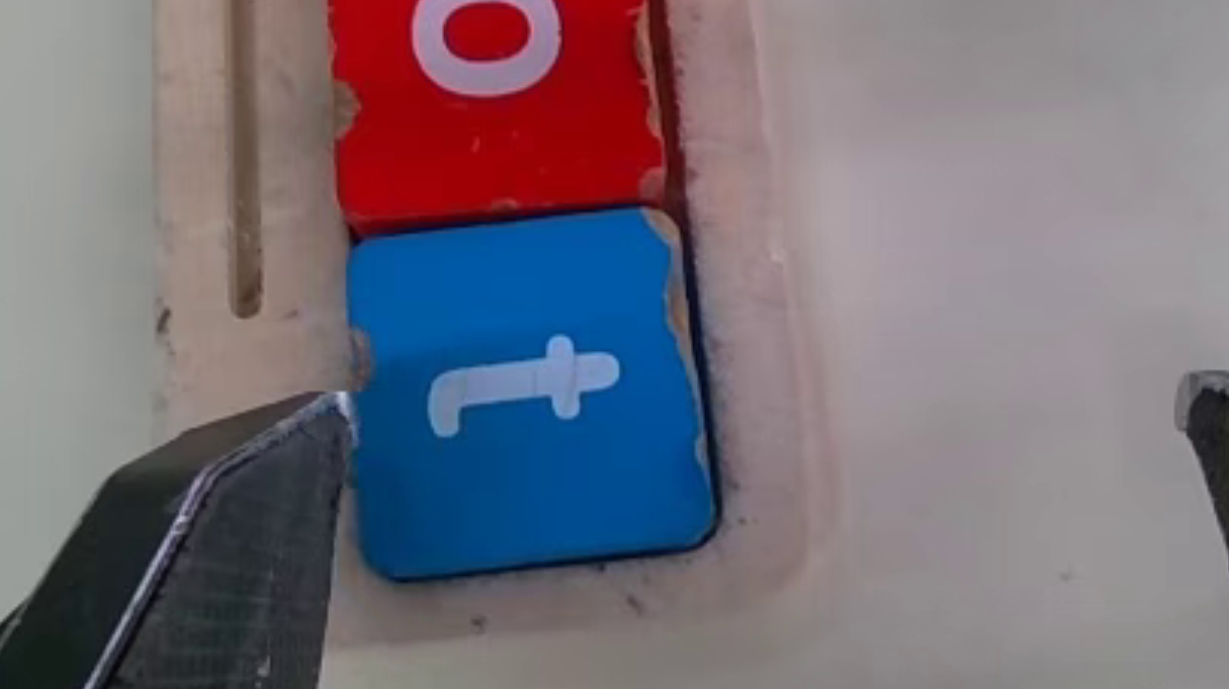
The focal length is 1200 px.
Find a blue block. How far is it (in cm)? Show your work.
Position in the image: (529, 405)
Edges: (505, 226), (543, 564)
Size in the image = √((543 − 505)² + (564 − 226)²) = 340 px
True size ≈ 3.1 cm
Depth = focal length × true size / size in the image = 1200 × 3.1 / 340 = 10.9 cm
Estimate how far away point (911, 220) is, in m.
0.118
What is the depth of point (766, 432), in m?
0.113
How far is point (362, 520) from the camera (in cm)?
10.7
